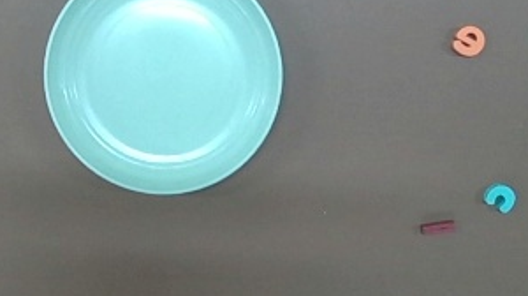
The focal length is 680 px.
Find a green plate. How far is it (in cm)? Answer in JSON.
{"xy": [162, 74], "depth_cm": 58.1}
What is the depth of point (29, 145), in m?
0.597
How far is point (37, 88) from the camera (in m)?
0.592
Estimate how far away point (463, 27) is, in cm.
58.1
